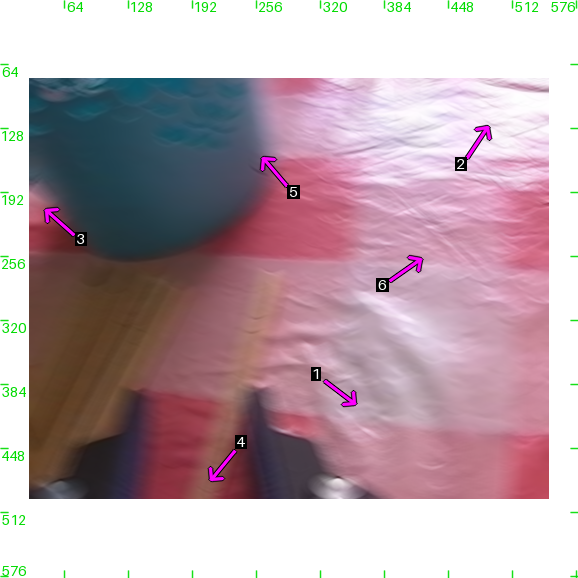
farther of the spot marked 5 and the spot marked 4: the spot marked 5
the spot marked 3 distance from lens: 0.22 metres
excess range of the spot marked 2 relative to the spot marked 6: 0.03 metres
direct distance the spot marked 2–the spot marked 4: 0.18 metres
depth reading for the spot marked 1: 0.13 metres
